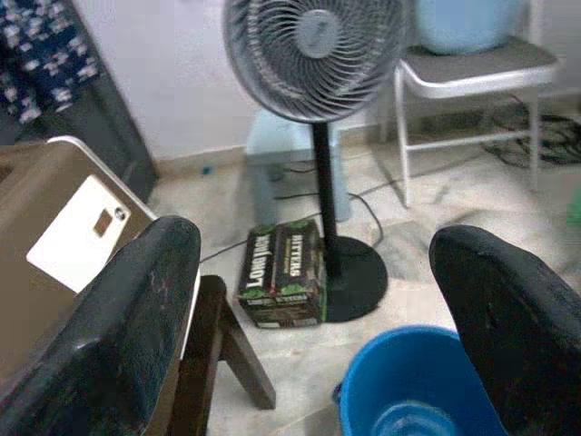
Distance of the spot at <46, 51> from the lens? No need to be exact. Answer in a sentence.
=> Seen from the camera, the spot at <46, 51> lies at a depth of 0.80m.
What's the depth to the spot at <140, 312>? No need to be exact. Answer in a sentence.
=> The distance from the camera to the spot at <140, 312> is 0.06m.
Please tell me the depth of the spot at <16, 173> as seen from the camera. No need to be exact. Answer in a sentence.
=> The range from the camera to the spot at <16, 173> is 0.28m.
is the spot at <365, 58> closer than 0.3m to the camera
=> Nope.
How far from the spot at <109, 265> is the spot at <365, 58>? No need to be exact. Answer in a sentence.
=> A straight line from the spot at <365, 58> to the spot at <109, 265> would be 0.53m long.
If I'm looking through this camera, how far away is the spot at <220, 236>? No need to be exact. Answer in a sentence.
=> Along the camera's viewing axis, the spot at <220, 236> is 1.19m out.
